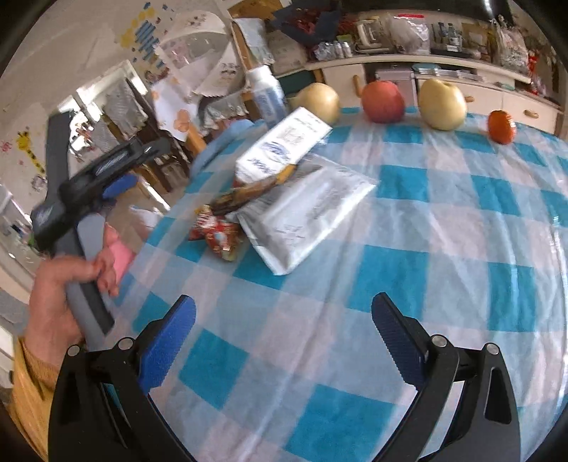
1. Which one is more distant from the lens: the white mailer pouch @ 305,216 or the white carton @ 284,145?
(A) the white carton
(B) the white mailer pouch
(A)
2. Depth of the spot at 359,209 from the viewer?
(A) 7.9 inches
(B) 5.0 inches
(A)
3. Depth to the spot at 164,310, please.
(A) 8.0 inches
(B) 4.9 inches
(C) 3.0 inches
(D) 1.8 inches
(A)
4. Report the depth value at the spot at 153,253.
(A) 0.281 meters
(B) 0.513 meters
(A)
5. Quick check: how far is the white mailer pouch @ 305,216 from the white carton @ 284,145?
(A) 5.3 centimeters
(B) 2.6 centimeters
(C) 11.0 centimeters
(C)
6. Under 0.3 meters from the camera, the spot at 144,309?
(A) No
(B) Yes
(B)
